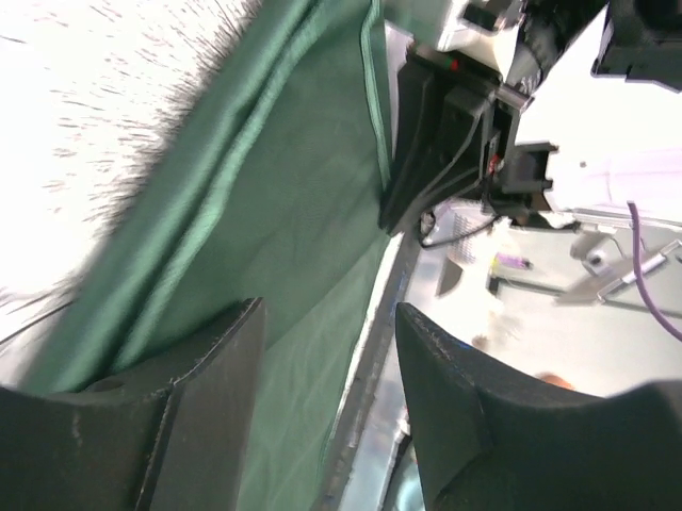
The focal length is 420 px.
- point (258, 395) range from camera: 18cm
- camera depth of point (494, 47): 21cm
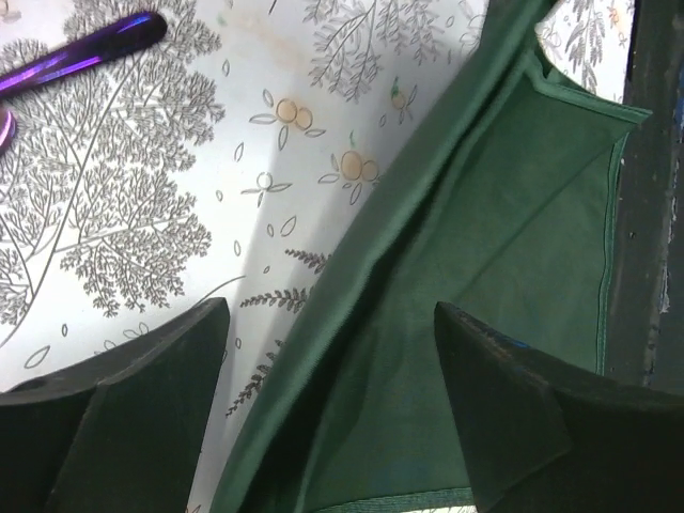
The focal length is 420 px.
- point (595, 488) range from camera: 6cm
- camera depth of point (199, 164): 16cm
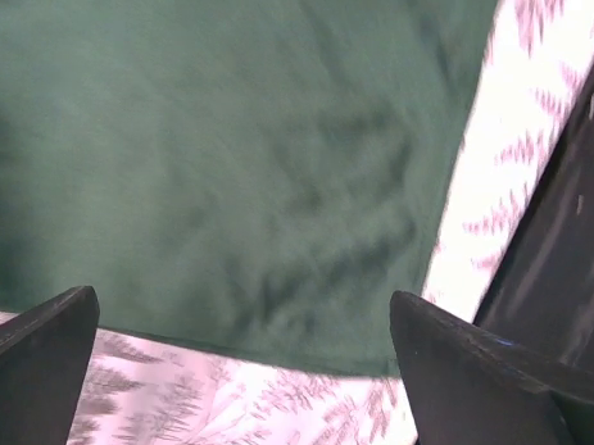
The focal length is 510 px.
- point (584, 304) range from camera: 29cm
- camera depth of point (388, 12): 23cm
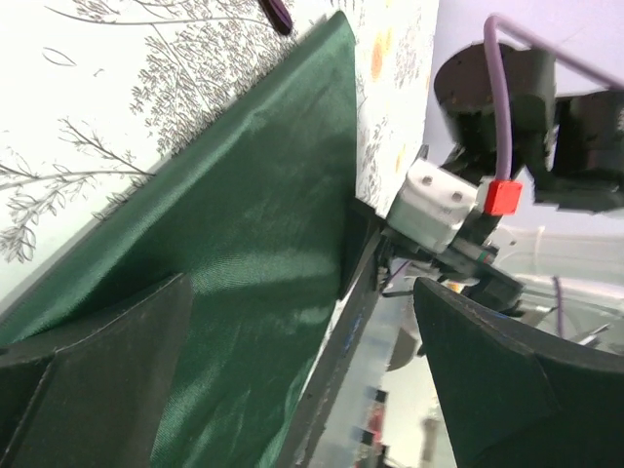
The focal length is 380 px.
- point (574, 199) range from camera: 27cm
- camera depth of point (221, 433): 20cm
